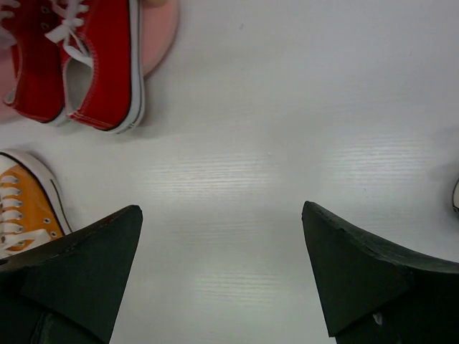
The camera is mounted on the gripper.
Quick one: left or right to line the gripper up with the shoe at x=32, y=216? left
Which way does the shoe at x=32, y=216 have to go in the picture to reach the sneaker at x=97, y=32? Up or down? up
which way from the sneaker at x=97, y=32 are the jaws in the image, right or left? right
